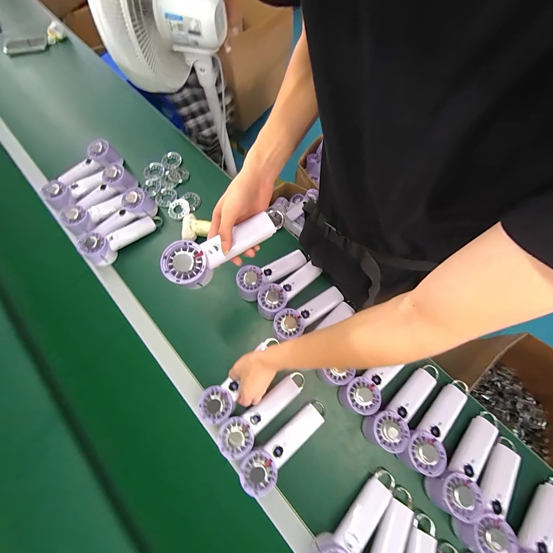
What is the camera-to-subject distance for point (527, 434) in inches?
40.46

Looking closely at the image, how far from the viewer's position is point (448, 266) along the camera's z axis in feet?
0.751

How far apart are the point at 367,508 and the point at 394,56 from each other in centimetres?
63.5

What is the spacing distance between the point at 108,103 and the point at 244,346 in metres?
1.499

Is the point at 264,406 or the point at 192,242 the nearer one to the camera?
the point at 192,242

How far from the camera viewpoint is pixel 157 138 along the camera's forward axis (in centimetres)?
157.8

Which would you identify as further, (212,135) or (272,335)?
(212,135)

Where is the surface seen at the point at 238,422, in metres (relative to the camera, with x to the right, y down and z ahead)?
(-0.070, 0.272, 0.485)

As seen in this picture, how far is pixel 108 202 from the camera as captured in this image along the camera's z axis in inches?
28.74

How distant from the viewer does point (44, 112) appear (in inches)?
44.51

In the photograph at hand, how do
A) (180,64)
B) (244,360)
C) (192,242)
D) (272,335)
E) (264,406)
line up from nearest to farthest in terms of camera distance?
(192,242) < (244,360) < (264,406) < (272,335) < (180,64)

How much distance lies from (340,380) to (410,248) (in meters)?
0.288

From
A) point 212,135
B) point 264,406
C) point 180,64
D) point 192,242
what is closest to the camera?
point 192,242

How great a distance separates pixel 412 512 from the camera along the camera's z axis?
1.503 feet

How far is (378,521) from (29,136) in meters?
1.616

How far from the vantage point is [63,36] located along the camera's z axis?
115.3 centimetres

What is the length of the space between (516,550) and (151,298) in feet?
2.749

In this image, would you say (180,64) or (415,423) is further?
(180,64)

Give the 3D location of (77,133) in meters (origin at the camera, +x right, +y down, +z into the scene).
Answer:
(-0.921, -0.661, 1.221)

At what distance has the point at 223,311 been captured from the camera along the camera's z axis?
2.260 feet

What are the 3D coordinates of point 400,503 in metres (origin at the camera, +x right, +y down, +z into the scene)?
(0.223, 0.410, 0.464)

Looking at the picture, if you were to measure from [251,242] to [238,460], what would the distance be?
383 mm

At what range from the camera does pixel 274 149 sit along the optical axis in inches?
15.49
